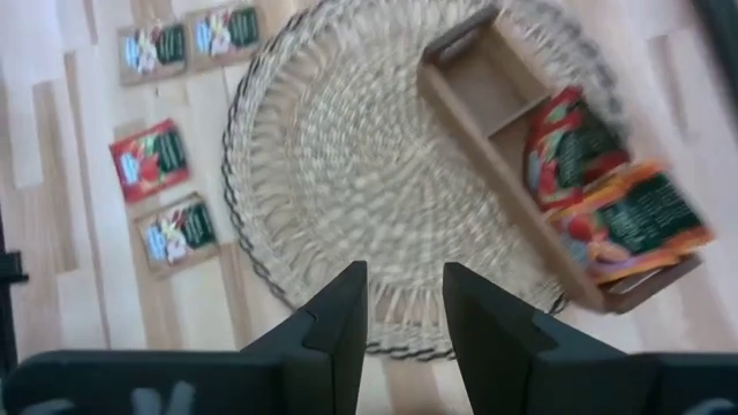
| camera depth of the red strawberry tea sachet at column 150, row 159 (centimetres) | 38.0 |
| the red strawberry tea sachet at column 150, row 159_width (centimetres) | 7.6 |
